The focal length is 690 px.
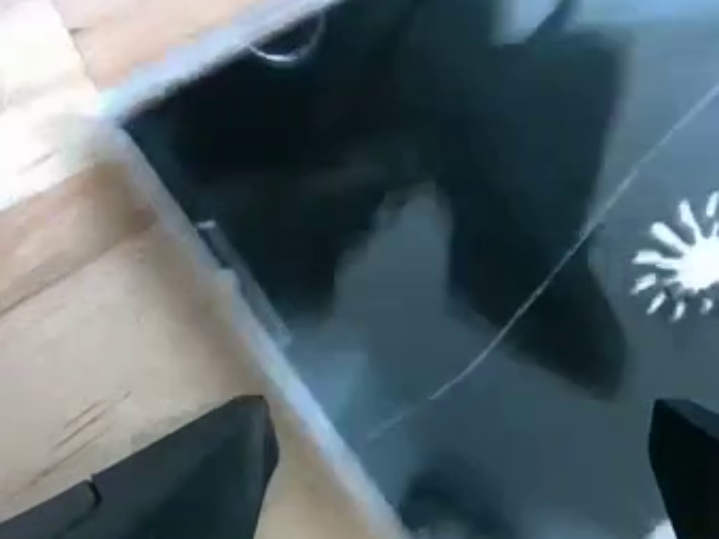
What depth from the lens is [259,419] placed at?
102 millimetres

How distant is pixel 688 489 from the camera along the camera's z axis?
3.52 inches

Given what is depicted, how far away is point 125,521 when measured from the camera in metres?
0.07

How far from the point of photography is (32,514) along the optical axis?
6.7 cm

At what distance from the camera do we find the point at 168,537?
0.236 ft
